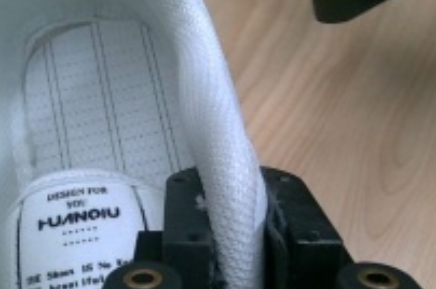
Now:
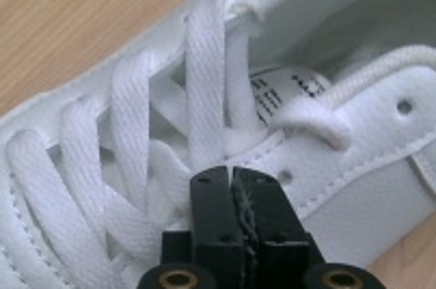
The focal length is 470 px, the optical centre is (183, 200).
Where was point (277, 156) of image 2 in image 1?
hidden
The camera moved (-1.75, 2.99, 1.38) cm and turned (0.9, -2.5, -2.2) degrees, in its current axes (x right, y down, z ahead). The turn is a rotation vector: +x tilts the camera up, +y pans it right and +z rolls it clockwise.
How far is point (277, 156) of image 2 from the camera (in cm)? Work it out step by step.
In image 1: hidden, so can't triangulate
Depth by eye ≈ 10.5 cm
